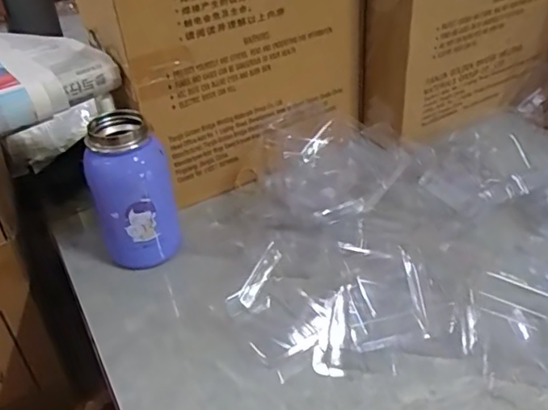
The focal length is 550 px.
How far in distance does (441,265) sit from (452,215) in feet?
0.203

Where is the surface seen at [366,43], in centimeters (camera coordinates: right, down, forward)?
(11.0, -19.1, 65.3)

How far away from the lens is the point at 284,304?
501 mm

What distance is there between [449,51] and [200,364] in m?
0.455

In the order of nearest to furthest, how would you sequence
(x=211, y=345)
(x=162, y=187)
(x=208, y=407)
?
(x=208, y=407)
(x=211, y=345)
(x=162, y=187)

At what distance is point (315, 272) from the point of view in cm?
52.1

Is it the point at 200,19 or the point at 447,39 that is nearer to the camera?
the point at 200,19

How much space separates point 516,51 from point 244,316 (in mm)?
508

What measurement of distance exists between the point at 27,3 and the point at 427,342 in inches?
36.18

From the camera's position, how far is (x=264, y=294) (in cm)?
50.4

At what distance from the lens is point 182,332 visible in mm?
476

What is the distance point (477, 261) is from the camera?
51.3cm

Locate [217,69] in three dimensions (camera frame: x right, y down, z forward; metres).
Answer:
(-0.059, -0.141, 0.567)

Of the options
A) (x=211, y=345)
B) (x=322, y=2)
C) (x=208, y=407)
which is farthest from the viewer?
(x=322, y=2)

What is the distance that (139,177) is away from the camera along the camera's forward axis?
1.595 ft

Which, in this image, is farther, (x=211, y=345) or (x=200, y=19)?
(x=200, y=19)

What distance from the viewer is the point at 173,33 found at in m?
0.520

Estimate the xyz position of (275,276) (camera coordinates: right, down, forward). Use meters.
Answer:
(0.001, 0.067, 0.518)

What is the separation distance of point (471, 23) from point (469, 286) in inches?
12.89

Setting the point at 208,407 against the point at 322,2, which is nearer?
the point at 208,407

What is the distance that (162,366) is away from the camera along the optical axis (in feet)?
1.461

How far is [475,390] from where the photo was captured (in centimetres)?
41.1

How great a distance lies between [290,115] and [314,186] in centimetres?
11.6
